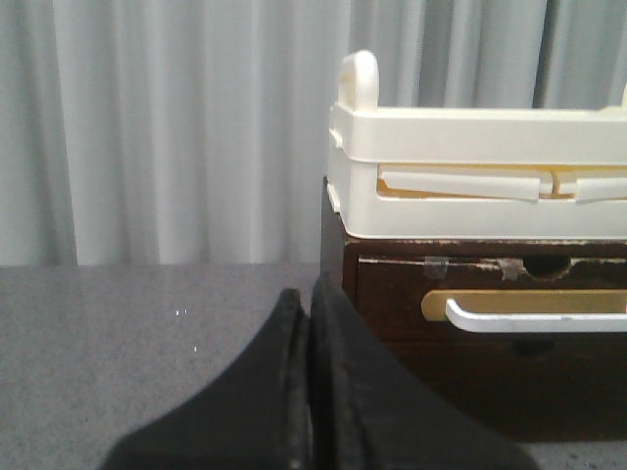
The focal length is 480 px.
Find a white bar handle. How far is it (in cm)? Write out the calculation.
Pixel: (358, 88)
Edge pixels: (358, 51), (358, 110)
Apparent size = 110 − 51 = 59 px
Real size ≈ 5.0 cm
Depth = focal length × real size / apparent size = 480 × 5.0 / 59 = 40.7 cm
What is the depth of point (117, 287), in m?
0.772
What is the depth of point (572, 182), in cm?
39.5
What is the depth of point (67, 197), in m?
0.822
